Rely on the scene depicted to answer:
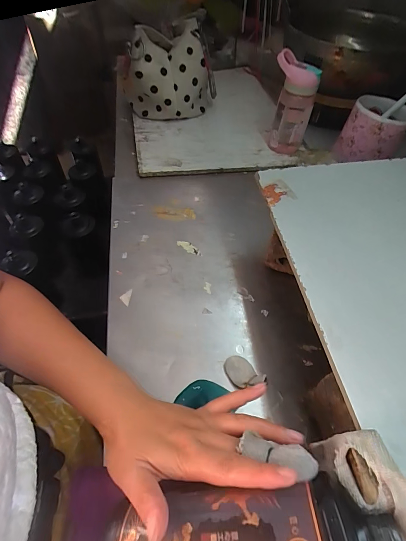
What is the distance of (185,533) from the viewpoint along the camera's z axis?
20.7 cm

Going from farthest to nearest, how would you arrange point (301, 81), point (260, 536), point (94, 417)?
1. point (301, 81)
2. point (94, 417)
3. point (260, 536)

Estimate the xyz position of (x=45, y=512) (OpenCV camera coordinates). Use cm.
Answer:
(-15.5, 23.9, 30.1)

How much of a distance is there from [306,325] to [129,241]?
31.0 centimetres

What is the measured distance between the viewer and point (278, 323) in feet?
1.444

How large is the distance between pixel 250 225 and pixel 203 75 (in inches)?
14.13

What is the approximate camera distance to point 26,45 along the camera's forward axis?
125.2 cm

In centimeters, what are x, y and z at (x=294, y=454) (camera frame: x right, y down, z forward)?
(6.7, 13.6, 22.6)

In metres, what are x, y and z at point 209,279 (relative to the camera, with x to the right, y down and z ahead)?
(0.011, 0.014, 0.478)

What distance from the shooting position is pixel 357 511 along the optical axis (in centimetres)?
21.0

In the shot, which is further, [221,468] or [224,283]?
[224,283]

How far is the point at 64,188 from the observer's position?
79.4 cm

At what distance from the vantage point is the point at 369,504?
207 millimetres

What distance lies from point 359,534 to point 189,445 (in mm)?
130

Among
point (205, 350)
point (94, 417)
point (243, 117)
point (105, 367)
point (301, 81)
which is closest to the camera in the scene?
point (94, 417)

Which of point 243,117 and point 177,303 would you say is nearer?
point 177,303

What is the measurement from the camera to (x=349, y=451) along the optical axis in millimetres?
223

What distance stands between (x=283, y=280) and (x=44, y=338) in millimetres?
339

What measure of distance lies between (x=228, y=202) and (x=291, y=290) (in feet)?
0.695

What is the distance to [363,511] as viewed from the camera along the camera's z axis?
8.14 inches

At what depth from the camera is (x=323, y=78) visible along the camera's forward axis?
22.66 inches

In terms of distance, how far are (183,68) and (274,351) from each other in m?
0.578

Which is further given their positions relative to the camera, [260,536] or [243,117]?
[243,117]
